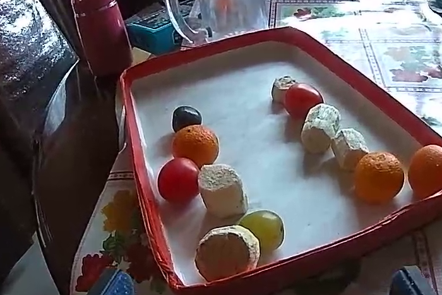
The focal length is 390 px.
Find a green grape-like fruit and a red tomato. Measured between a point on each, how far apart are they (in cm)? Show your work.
Green grape-like fruit: pixel (262, 226), depth ≈ 22.6 cm
Red tomato: pixel (178, 179), depth ≈ 26.4 cm
Difference across the image ≈ 6.3 cm
Depth difference = 26.4 - 22.6 = 3.8 cm
Straight-line distance = sqrt(difference across the image^2 + depth difference^2) = sqrt(6.3^2 + 3.8^2) = 7.4 cm
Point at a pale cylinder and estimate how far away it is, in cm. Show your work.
Location: (223, 189)
Opposite edges: (215, 164), (227, 216)
Span in pixels = sqrt((227 - 215)^2 + (216 - 164)^2) = 53 px
Physical span ≈ 3.5 cm
Depth = focal length * physical span / span in pixels = 390 * 3.5 / 53 = 25.8 cm
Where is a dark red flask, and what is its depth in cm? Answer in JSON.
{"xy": [100, 37], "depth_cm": 50.4}
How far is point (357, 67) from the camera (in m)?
0.410
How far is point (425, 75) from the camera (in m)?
0.385
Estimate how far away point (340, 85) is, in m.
0.367
